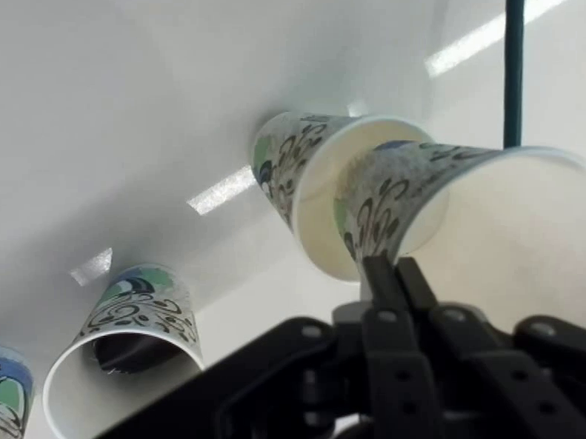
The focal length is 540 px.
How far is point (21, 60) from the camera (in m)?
0.327
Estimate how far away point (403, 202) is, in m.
0.172
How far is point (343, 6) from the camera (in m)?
0.341
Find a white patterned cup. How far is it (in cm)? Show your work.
Location: (92, 398)
Opposite edges: (42, 401), (190, 302)
Size in pixels = sqrt((190 - 42)^2 + (401 - 302)^2) = 178 px
True size: about 10.1 cm
Distance = focal length * true size / size in pixels = 540 * 10.1 / 178 = 30.6 cm
